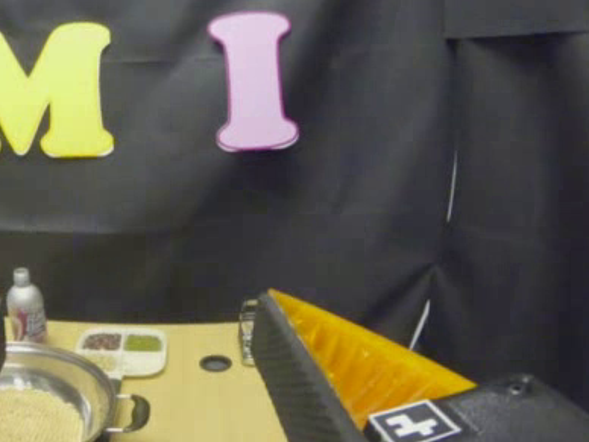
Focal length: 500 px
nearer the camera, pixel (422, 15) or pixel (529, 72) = pixel (529, 72)
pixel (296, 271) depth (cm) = 109.7
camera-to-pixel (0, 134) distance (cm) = 85.0
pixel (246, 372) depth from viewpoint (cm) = 81.5
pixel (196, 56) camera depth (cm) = 91.2
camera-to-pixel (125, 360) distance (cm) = 79.7
